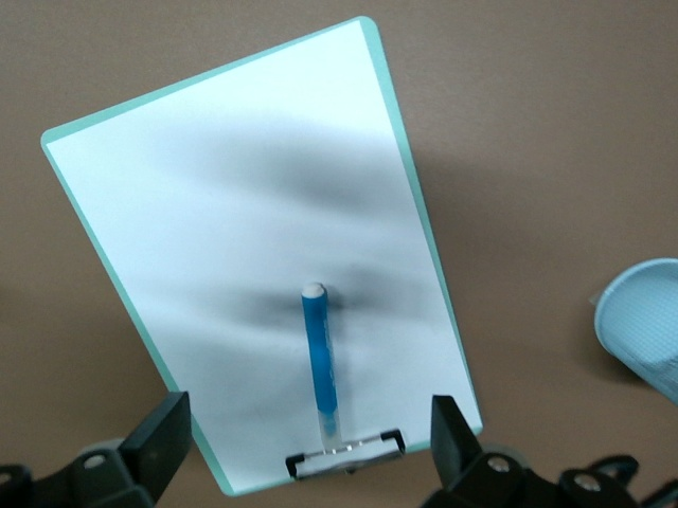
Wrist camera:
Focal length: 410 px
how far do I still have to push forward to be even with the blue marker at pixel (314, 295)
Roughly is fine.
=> Around 11 cm.
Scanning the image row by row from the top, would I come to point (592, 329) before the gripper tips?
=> Yes.
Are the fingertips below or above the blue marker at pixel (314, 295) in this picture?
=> Below.
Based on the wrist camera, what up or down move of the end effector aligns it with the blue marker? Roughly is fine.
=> Up: 2 cm.
